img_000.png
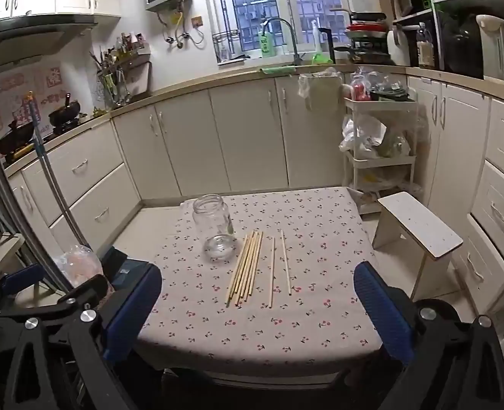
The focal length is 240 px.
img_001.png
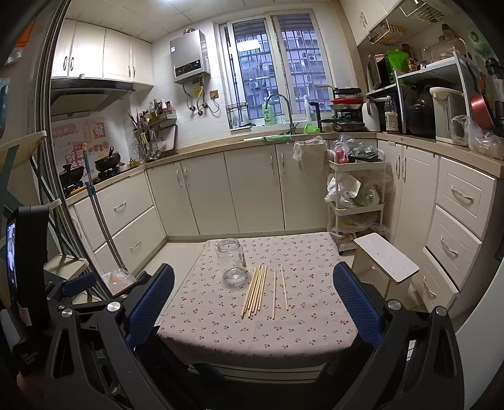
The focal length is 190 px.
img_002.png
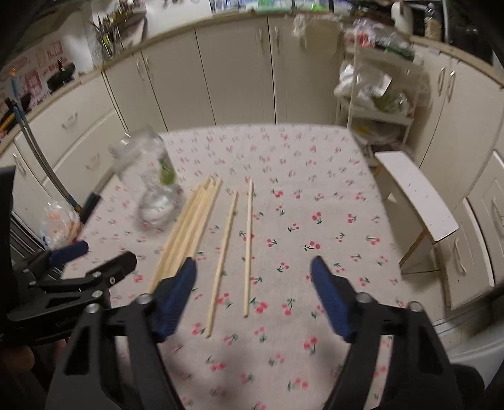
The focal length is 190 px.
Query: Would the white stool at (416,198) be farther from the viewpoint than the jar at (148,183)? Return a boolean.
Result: True
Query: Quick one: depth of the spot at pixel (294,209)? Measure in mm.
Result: 255mm from the camera.
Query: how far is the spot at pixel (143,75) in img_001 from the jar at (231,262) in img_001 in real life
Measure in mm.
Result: Straight line: 2132mm.
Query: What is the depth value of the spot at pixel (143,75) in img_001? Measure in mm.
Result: Around 1438mm.
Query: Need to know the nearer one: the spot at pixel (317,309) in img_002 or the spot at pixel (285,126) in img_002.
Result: Closer: the spot at pixel (317,309) in img_002
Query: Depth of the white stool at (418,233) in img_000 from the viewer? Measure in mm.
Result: Approximately 665mm.
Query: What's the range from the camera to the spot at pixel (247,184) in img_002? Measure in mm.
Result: I'd estimate 295mm.
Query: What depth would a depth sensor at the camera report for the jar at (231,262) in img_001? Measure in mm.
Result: Depth: 565mm.
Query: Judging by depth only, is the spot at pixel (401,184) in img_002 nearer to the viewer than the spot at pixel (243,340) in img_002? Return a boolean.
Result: False
